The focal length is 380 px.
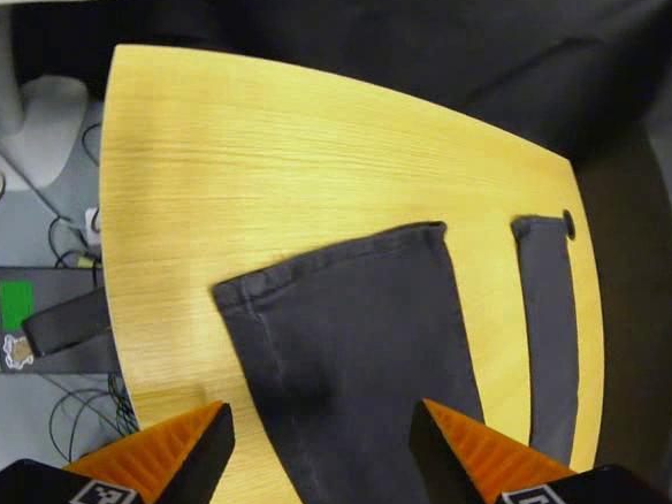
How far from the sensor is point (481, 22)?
20.04 inches

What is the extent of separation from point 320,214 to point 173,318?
0.104 meters

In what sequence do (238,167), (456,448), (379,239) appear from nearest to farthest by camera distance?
(456,448), (238,167), (379,239)

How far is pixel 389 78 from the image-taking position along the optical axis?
2.228ft

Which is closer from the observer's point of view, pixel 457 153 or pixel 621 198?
pixel 457 153

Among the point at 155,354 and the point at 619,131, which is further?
the point at 619,131

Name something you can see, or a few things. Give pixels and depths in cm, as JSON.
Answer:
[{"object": "wooden desk", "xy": [245, 166], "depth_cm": 18.8}, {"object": "jeans", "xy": [350, 363], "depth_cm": 20.1}]

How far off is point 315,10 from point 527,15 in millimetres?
388

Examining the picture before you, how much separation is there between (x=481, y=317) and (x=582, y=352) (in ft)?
1.033

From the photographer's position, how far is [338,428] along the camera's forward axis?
18.6cm

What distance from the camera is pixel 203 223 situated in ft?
0.554

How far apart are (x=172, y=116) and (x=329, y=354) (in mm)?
168

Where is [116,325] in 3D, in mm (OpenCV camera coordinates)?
(-95, 35, 136)

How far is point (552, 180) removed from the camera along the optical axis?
1.594 ft

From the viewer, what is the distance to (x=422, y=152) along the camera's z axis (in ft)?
0.935

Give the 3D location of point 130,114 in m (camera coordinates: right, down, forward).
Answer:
(-0.103, -0.080, 0.154)

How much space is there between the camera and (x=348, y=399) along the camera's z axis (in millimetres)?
194

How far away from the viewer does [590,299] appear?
50.5cm
